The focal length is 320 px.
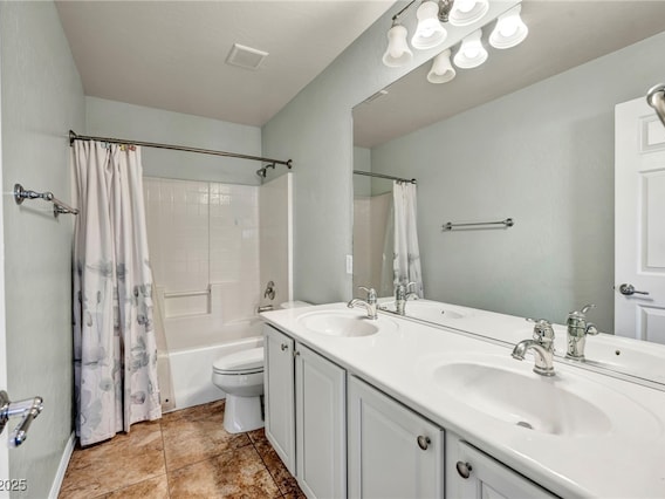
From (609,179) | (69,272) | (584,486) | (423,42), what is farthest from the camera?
(69,272)

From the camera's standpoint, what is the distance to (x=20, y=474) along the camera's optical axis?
3.57 ft

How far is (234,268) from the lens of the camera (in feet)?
10.5

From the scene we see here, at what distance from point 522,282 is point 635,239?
13.8 inches

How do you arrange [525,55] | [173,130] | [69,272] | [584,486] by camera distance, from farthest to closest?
[173,130]
[69,272]
[525,55]
[584,486]

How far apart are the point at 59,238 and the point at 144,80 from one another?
4.24 ft

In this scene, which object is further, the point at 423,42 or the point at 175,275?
the point at 175,275

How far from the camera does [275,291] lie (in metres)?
2.92

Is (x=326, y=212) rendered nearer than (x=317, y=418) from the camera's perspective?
No

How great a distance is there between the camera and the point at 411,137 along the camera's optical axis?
1596mm

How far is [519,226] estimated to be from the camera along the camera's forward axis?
3.81 ft

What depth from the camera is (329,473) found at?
1205mm

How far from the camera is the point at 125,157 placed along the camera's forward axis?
7.15 ft

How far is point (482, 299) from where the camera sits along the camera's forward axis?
1302 mm

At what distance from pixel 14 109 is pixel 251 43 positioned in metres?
1.25

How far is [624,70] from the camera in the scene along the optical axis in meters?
0.89

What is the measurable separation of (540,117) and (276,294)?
233 centimetres

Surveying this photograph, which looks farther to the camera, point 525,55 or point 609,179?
point 525,55

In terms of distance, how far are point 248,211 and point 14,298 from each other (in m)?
2.28

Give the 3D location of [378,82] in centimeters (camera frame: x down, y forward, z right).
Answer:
(-92, 178, 25)

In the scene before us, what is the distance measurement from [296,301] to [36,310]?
5.24 ft

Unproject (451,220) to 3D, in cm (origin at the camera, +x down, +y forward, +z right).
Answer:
(-13, 142, 52)

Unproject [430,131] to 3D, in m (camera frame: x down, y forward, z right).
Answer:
(-0.54, 1.50, 0.45)
